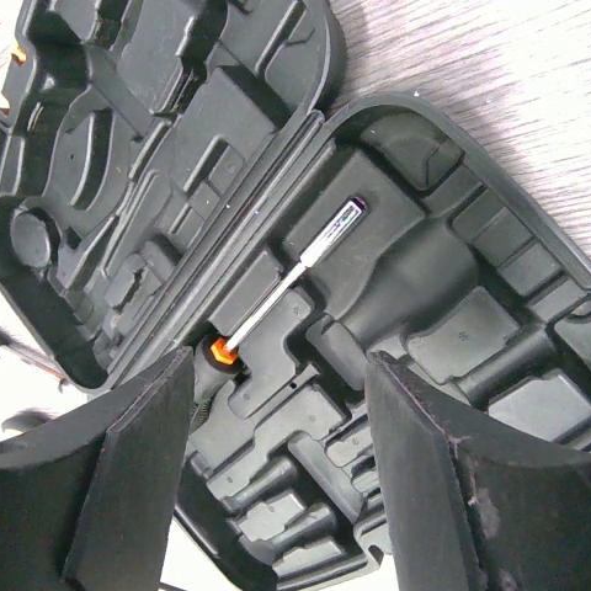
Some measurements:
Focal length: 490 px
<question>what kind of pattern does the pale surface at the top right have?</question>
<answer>it has a streaky, wood-like grain.</answer>
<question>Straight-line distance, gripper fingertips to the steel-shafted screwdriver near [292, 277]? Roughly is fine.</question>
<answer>6 centimeters</answer>
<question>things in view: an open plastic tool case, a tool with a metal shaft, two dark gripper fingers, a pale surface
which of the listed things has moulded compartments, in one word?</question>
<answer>case</answer>
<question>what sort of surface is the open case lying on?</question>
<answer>a pale, wood-look surface</answer>
